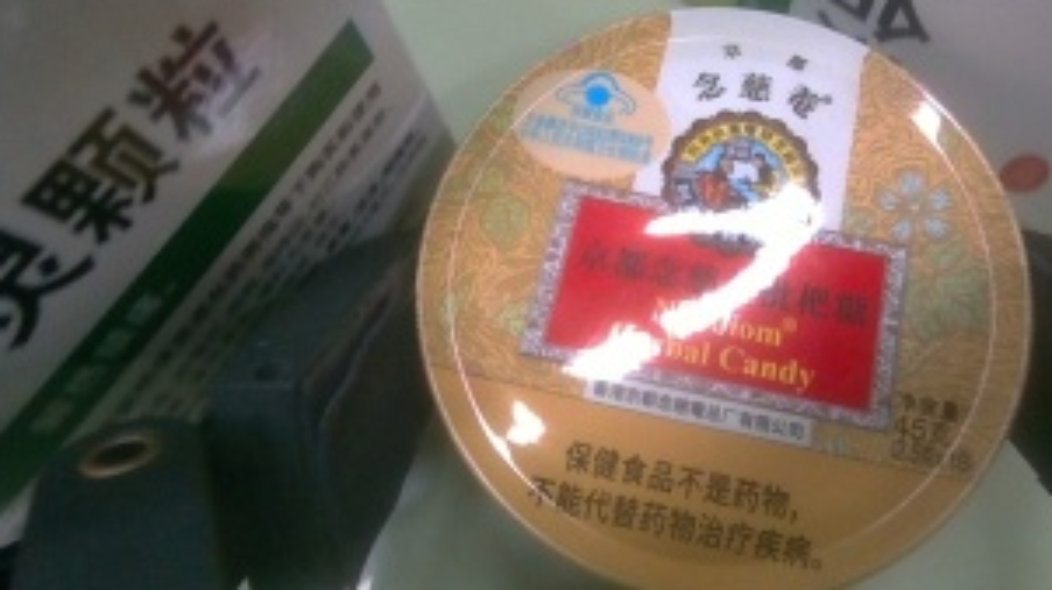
Grasp planning: width of the round gold candy tin near 725,315? Round it. around 2 inches
